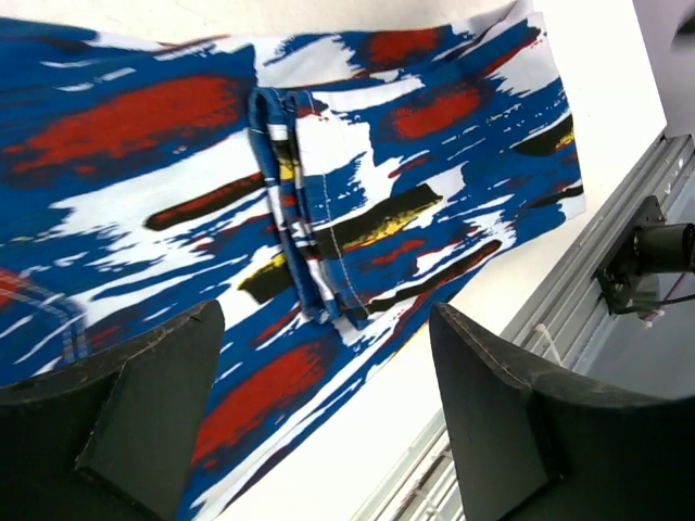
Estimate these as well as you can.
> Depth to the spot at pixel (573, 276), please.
48.7 cm
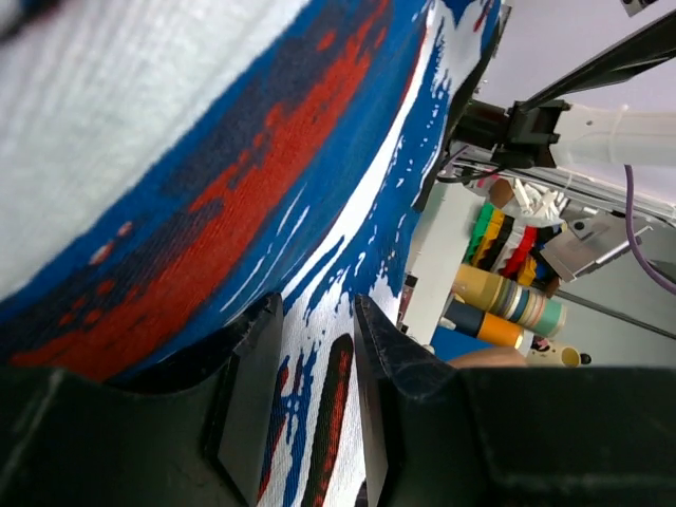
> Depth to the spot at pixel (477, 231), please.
310.7 cm
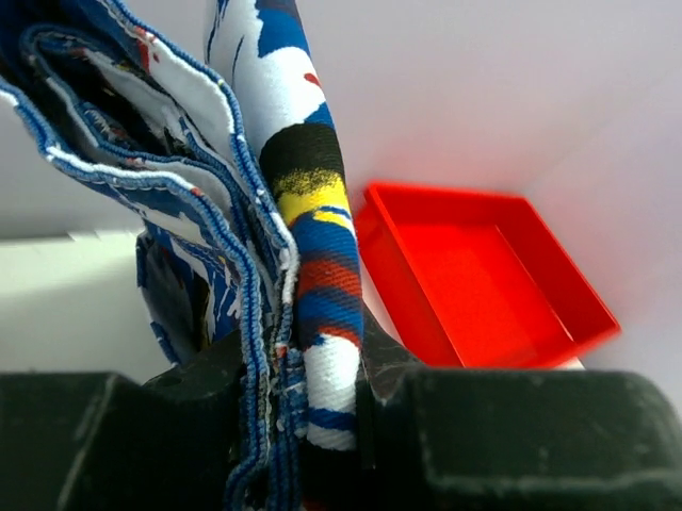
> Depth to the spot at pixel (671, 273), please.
65.0 cm
